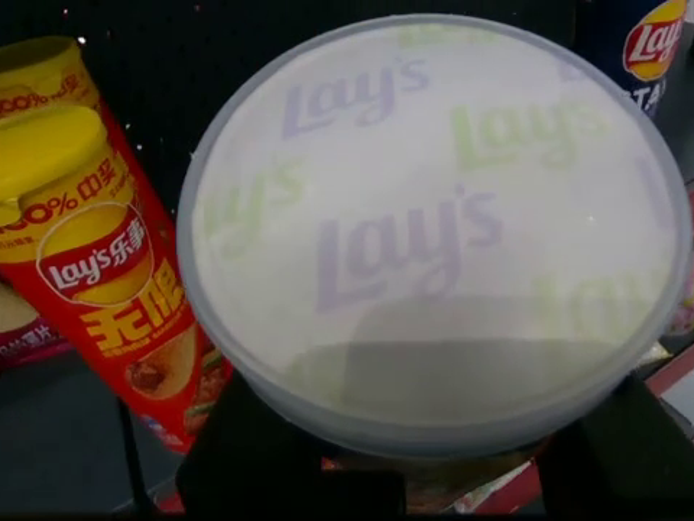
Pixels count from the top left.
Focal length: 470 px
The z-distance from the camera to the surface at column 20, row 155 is 18.4 cm.
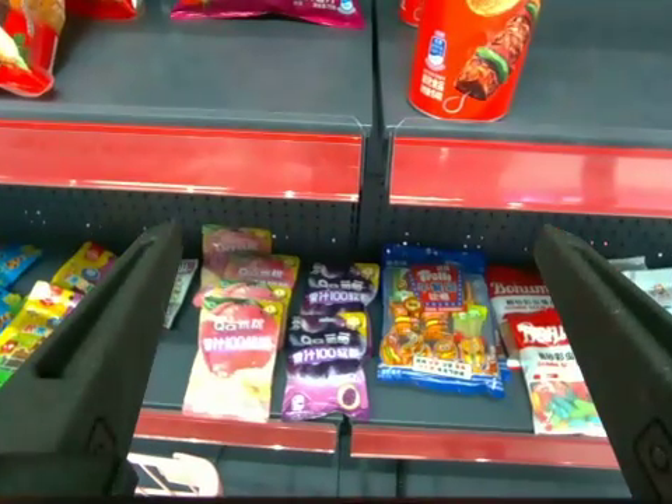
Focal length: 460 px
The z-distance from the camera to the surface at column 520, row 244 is 73.6 cm.
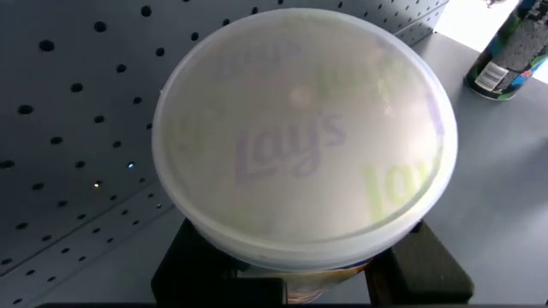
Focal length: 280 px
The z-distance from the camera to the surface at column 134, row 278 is 24.3 cm.
